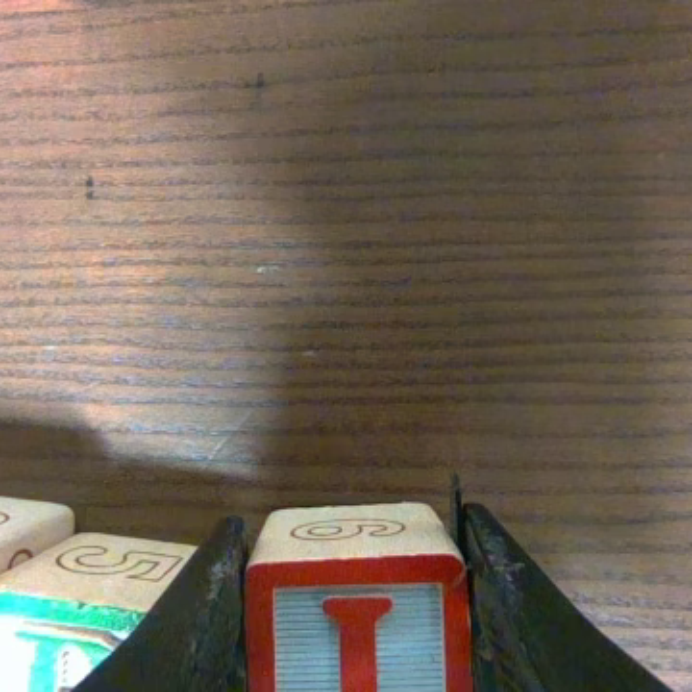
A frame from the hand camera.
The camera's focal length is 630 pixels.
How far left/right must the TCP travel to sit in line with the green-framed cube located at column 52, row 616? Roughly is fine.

Left by 41 millimeters

